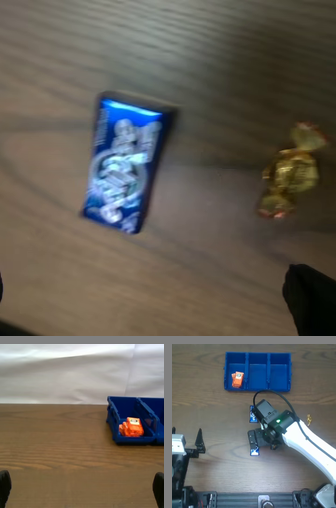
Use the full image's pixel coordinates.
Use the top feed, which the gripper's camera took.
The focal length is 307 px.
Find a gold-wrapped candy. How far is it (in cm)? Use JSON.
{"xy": [288, 177], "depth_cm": 15.6}
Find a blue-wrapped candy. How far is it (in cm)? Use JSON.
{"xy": [124, 173], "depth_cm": 17.3}
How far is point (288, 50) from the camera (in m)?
0.149
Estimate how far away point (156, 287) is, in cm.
21.4
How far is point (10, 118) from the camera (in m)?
0.194
